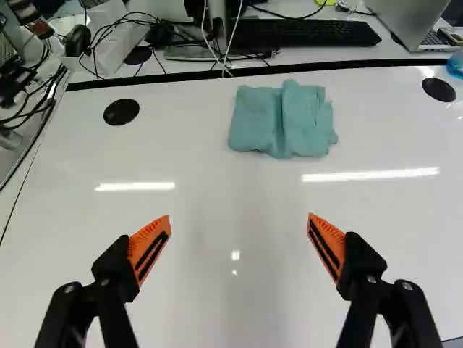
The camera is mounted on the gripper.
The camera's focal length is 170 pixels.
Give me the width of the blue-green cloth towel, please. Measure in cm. Approx. 22.9 cm.
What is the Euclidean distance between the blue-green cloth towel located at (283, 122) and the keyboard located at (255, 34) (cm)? Approx. 31.3 cm.
